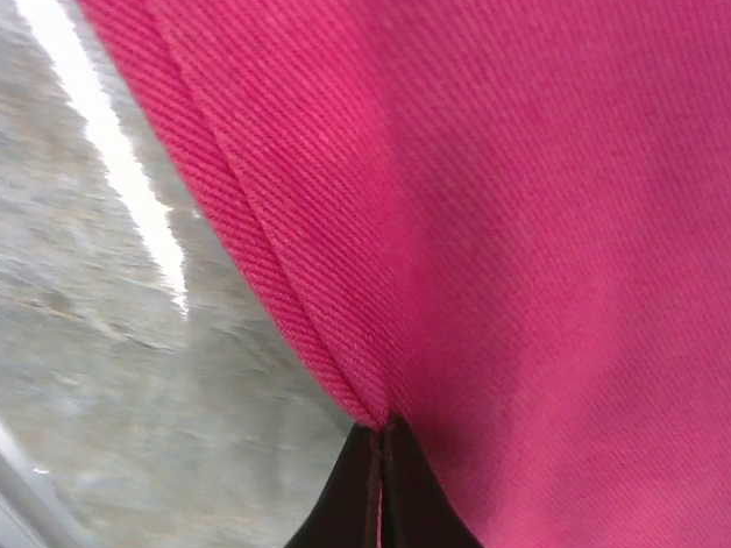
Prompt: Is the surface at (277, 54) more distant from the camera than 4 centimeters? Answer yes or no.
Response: Yes

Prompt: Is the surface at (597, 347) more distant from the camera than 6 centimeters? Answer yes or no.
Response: Yes

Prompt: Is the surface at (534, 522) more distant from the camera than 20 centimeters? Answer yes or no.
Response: No

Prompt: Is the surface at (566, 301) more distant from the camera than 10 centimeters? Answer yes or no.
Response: No

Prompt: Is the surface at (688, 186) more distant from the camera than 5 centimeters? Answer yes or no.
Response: Yes

